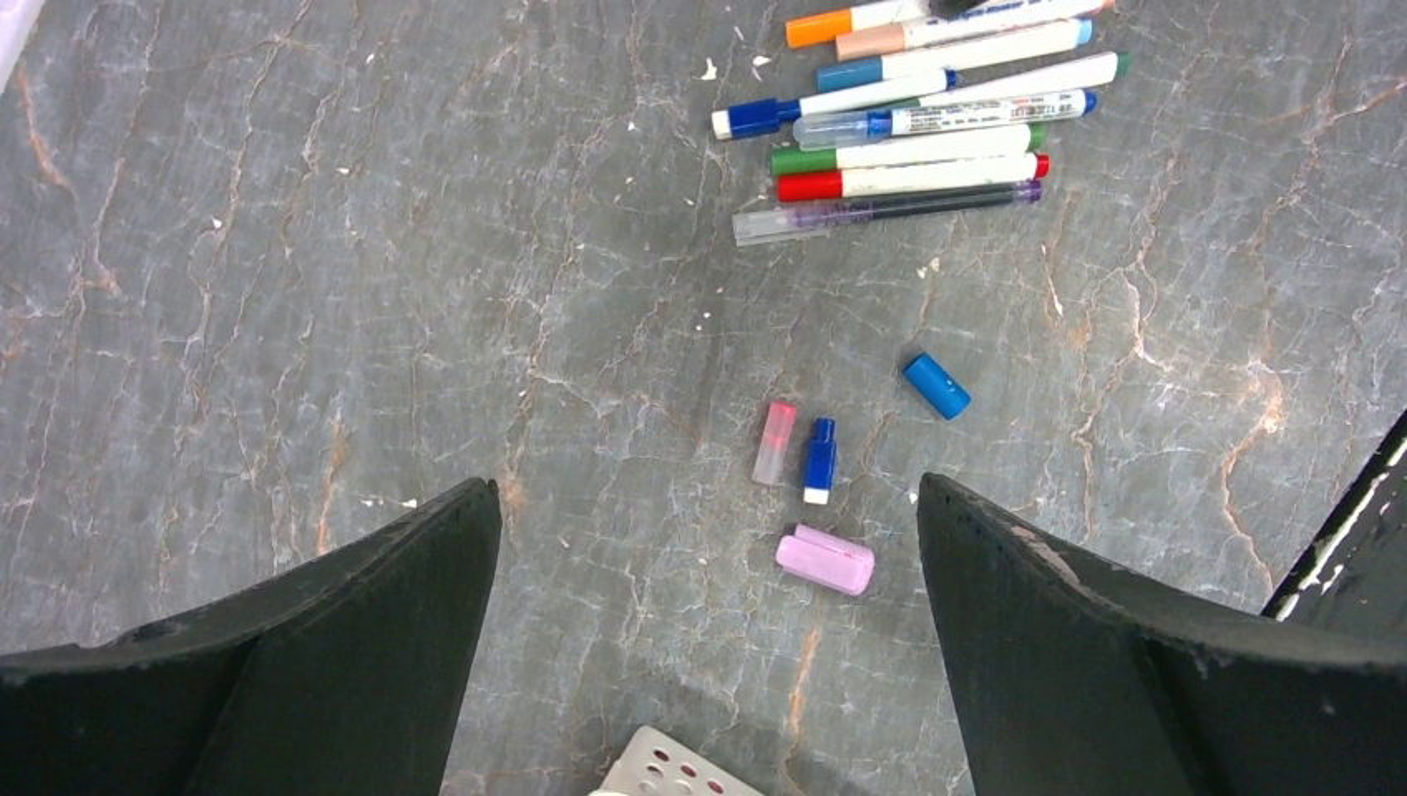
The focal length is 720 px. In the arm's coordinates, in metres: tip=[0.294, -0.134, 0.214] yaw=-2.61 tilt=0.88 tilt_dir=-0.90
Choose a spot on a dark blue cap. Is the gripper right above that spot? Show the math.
Dark blue cap: pixel (925, 373)
Spot straight below the gripper: (778, 432)
Error right in the image ≈ 0.067 m
Error up in the image ≈ 0.028 m
Image right, in the arm's axes = (cos(yaw), sin(yaw)) = (cos(-2.61), sin(-2.61)) = (-0.862, -0.507)
Image up, in the arm's axes = (-sin(yaw), cos(yaw)) = (0.507, -0.862)
Move = error right * image right + error up * image up = 0.067 * (-0.862, -0.507) + 0.028 * (0.507, -0.862) = (-0.044, -0.058) m
New position = tip + move = (0.294, -0.134) + (-0.044, -0.058) = (0.250, -0.192) m
Distance to move = sqrt((-0.044)^2 + (-0.058)^2) = 0.073 m
Lined up (within 0.02 m)? 0.073 >= 0.02, so no
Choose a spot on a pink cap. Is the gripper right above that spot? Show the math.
Pink cap: pixel (818, 556)
Spot straight below the gripper: (778, 432)
Error right in the image ≈ 0.019 m
Error up in the image ≈ -0.056 m
Image right, in the arm's axes = (cos(yaw), sin(yaw)) = (cos(-2.61), sin(-2.61)) = (-0.862, -0.507)
Image up, in the arm's axes = (-sin(yaw), cos(yaw)) = (0.507, -0.862)
Move = error right * image right + error up * image up = 0.019 * (-0.862, -0.507) + (-0.056) * (0.507, -0.862) = (-0.045, 0.039) m
New position = tip + move = (0.294, -0.134) + (-0.045, 0.039) = (0.249, -0.095) m
Distance to move = sqrt((-0.045)^2 + 0.039^2) = 0.060 m
Lined up (within 0.02 m)? 0.060 >= 0.02, so no
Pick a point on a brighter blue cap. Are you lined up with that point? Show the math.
Brighter blue cap: pixel (851, 73)
Spot straight below the gripper: (778, 432)
Error right in the image ≈ 0.035 m
Error up in the image ≈ 0.165 m
Image right, in the arm's axes = (cos(yaw), sin(yaw)) = (cos(-2.61), sin(-2.61)) = (-0.862, -0.507)
Image up, in the arm's axes = (-sin(yaw), cos(yaw)) = (0.507, -0.862)
Move = error right * image right + error up * image up = 0.035 * (-0.862, -0.507) + 0.165 * (0.507, -0.862) = (0.053, -0.160) m
New position = tip + move = (0.294, -0.134) + (0.053, -0.160) = (0.347, -0.294) m
Distance to move = sqrt(0.053^2 + (-0.160)^2) = 0.169 m
Lined up (within 0.02 m)? 0.169 >= 0.02, so no
